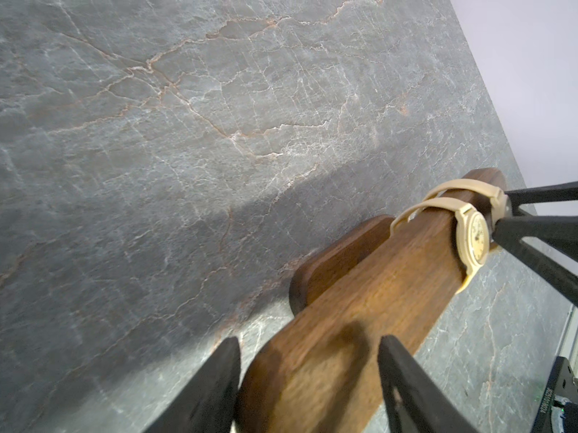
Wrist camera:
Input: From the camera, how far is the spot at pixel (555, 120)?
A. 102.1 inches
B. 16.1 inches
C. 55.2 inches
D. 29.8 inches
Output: B
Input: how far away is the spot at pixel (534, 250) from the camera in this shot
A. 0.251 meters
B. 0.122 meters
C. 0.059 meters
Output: B
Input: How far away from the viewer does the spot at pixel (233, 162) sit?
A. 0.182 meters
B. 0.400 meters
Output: A
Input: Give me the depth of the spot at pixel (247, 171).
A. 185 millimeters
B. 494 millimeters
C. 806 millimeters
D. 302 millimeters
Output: A
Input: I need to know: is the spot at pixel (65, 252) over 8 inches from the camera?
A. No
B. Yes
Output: A
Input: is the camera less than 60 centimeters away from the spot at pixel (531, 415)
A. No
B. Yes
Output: B
